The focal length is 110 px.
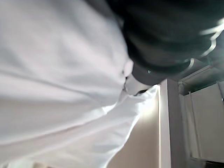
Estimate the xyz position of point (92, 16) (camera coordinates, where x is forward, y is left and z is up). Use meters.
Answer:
(0.063, 0.013, 0.042)

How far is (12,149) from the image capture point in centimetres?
8.8

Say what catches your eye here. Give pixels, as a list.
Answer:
- white cloth (59,80)

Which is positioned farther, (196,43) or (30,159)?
(30,159)

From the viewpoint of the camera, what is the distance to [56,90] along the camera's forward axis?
84mm

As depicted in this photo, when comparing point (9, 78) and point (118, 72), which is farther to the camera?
point (118, 72)

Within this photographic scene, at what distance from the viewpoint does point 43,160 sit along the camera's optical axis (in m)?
0.11

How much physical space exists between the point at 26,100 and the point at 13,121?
19 mm

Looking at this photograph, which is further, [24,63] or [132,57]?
[132,57]

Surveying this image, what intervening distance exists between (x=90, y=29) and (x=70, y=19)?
0.037ft

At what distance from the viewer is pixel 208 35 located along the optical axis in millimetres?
66

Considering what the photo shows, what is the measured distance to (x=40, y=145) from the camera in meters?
0.10

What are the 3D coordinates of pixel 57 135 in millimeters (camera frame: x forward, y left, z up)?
(102, 54, -43)

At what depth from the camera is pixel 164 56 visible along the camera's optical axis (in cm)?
7.9

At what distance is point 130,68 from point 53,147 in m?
0.10

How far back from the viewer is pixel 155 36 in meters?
0.07

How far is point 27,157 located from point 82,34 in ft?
0.38

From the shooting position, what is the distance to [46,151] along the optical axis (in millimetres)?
103
